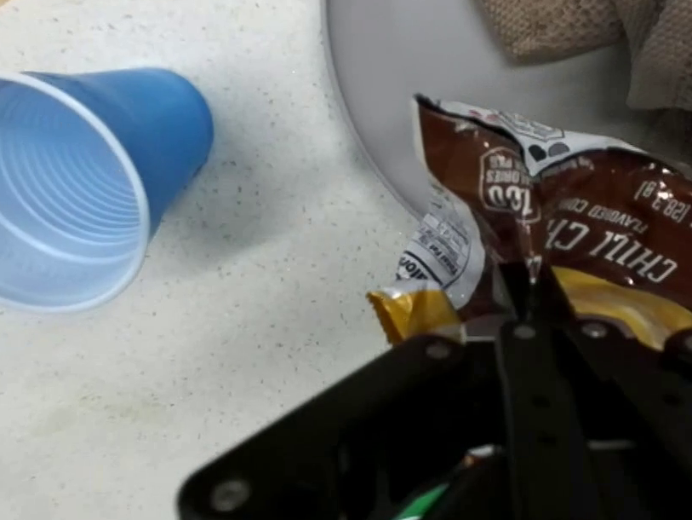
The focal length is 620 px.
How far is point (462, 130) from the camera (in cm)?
16.0
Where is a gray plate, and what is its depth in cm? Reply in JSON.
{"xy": [411, 45], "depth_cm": 29.8}
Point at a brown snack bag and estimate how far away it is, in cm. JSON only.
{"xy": [661, 250], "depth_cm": 16.5}
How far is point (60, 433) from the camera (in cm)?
41.9
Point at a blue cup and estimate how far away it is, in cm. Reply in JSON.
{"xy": [48, 160], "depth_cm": 28.6}
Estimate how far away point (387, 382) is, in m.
0.11
